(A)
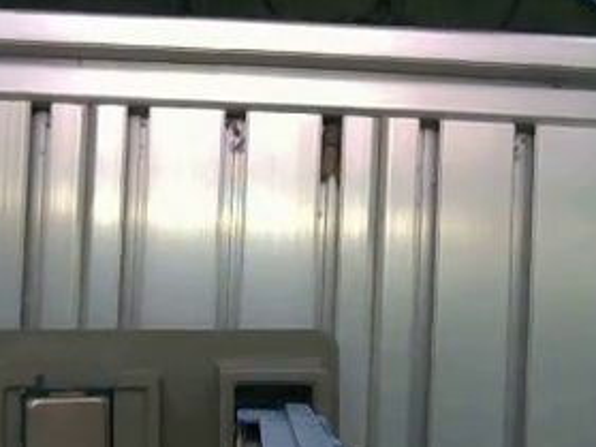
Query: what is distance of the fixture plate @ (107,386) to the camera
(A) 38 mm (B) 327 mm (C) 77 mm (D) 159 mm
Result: (B) 327 mm
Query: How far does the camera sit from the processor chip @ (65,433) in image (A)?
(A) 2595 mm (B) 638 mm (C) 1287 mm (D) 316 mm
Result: (D) 316 mm
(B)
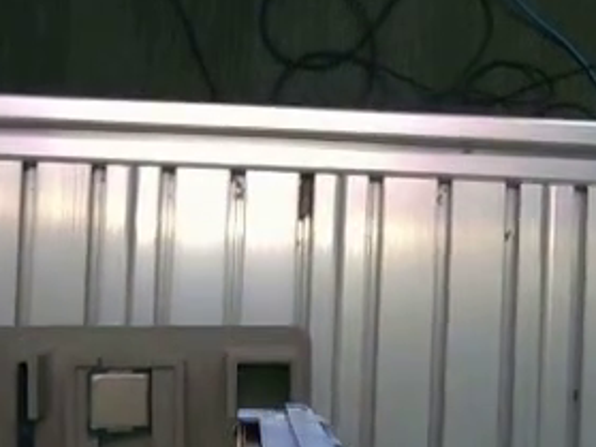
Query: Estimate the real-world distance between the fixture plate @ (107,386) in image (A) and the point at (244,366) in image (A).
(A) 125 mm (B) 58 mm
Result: (B) 58 mm
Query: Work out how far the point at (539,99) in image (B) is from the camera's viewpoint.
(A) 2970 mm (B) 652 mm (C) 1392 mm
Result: (C) 1392 mm
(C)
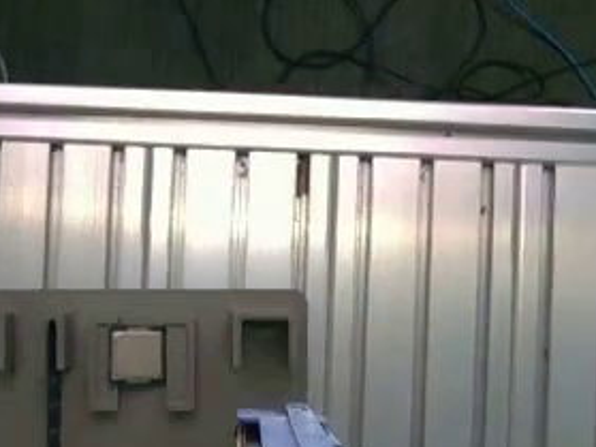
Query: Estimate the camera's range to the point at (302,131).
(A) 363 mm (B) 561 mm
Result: (B) 561 mm
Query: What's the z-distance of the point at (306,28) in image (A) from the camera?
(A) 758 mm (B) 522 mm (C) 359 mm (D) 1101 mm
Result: (C) 359 mm
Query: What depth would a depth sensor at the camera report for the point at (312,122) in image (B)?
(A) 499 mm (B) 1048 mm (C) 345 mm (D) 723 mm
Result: (A) 499 mm
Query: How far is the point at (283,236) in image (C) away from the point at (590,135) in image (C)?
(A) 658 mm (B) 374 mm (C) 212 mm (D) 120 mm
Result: (C) 212 mm
